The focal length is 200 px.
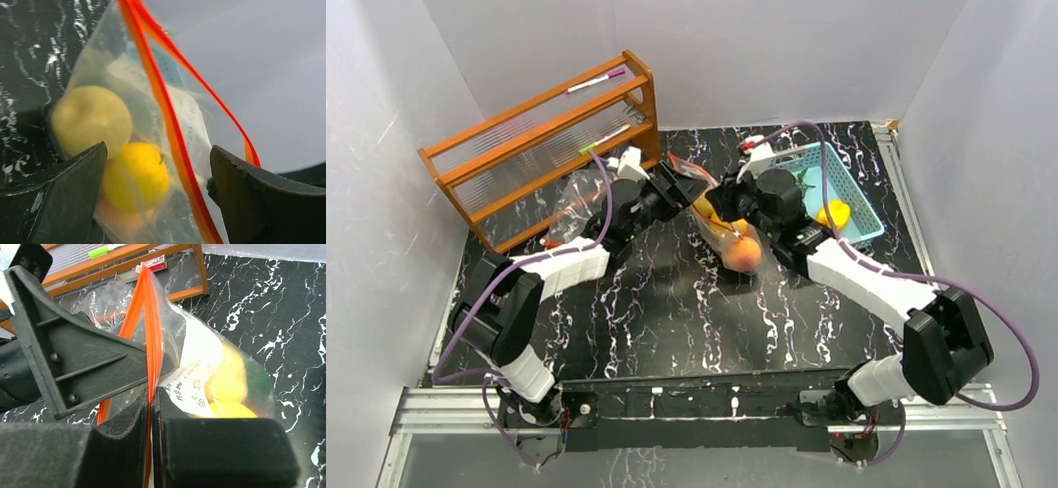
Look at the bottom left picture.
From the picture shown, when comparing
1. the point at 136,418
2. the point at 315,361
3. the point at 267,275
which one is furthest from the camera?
the point at 267,275

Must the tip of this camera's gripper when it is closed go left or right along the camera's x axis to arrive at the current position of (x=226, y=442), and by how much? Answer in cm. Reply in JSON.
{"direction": "right", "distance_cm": 1.8}

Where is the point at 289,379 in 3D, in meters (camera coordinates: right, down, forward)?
(0.207, 0.020, 0.327)

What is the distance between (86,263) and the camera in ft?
1.199

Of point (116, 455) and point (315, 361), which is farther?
point (315, 361)

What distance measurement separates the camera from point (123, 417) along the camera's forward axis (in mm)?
86

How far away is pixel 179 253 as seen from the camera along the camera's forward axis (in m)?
0.534

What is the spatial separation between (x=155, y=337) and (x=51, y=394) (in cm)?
7.7

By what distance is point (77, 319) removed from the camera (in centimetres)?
13.4

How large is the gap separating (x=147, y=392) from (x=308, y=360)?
321mm

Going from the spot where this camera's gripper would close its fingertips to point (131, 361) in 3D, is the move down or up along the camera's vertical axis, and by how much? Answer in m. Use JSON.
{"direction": "up", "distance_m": 0.022}

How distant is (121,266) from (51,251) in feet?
0.583

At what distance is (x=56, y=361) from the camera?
0.135 meters

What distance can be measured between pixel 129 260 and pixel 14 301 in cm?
51.9

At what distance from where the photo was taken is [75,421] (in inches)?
16.63

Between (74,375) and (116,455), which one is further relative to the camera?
(74,375)

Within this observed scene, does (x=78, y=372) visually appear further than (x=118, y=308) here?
No

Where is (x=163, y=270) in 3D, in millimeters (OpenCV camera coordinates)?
(-2, -258, 527)

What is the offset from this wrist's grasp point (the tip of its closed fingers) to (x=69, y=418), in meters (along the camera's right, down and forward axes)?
(-0.193, 0.094, 0.280)

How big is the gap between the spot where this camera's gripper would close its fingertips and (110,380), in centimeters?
3.2

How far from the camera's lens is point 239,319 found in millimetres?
401

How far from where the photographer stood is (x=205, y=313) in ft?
1.418

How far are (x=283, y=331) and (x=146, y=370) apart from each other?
0.326 m

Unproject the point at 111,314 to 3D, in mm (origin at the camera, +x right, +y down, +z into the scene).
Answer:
(-124, -129, 480)

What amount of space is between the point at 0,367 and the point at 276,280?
48.0cm

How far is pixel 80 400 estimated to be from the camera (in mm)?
140

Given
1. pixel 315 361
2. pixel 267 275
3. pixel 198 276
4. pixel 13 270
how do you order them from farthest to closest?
pixel 198 276, pixel 267 275, pixel 315 361, pixel 13 270
